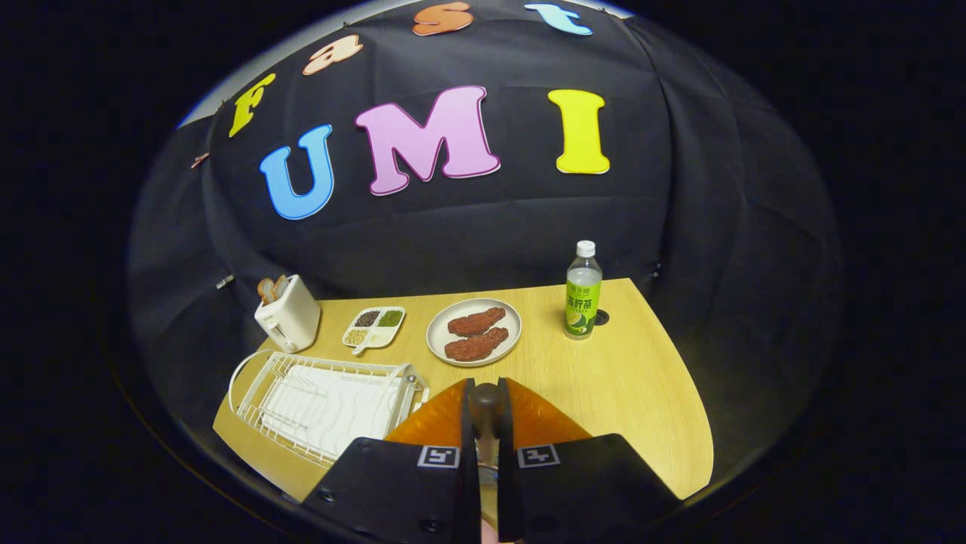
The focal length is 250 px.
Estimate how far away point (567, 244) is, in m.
0.668
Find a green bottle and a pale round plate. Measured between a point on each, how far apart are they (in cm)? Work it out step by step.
Green bottle: at (585, 274), depth ≈ 36.9 cm
Pale round plate: at (441, 337), depth ≈ 49.7 cm
Offset across the image ≈ 29.1 cm
Depth offset = 49.7 − 36.9 = 12.8 cm
Total distance = √(offset across the image² + depth offset²) = √(29.1² + 12.8²) = 31.8 cm
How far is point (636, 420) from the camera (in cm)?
26.0
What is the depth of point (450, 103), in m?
0.446
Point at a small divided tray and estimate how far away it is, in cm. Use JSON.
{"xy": [377, 333], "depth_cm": 52.5}
